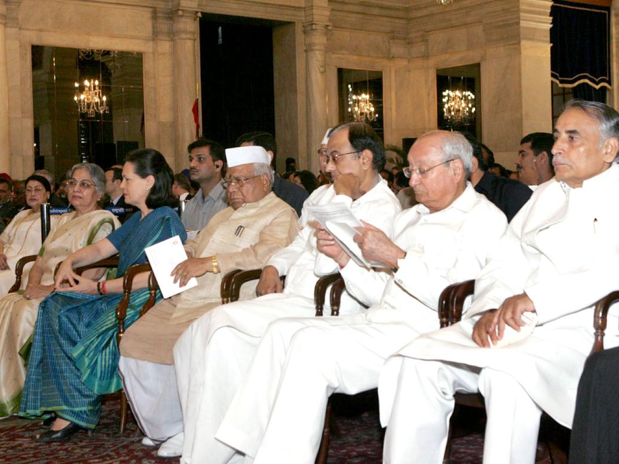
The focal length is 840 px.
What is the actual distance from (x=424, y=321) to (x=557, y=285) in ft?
2.21

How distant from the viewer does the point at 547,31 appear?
15.3 metres

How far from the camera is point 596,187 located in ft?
10.8

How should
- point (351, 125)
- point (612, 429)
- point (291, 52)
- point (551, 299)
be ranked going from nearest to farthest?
point (612, 429) < point (551, 299) < point (351, 125) < point (291, 52)

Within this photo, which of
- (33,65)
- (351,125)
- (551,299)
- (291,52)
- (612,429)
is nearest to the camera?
(612,429)

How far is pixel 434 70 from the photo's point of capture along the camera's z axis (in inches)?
651

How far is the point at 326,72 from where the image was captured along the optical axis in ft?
51.1

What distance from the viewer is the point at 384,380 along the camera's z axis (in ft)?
10.4

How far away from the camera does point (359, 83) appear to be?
16.2 metres

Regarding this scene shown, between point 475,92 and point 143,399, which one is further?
point 475,92

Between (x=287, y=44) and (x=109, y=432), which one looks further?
(x=287, y=44)

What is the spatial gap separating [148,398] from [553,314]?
7.47 ft

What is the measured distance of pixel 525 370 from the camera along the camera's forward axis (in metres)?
2.86

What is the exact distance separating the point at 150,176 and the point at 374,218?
1.58m

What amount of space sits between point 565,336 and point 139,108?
11.1m

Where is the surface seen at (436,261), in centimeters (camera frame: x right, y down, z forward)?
(54, 12, 357)

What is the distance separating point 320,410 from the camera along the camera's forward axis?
3230 mm

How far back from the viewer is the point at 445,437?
3122mm

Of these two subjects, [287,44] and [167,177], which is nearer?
[167,177]

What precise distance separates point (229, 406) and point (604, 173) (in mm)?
1796

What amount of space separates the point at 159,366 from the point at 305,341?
1.50 metres

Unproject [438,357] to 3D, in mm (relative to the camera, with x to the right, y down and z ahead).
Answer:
(456, 443, 2977)

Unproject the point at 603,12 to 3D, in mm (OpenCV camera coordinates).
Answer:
(6041, -4509, 17360)
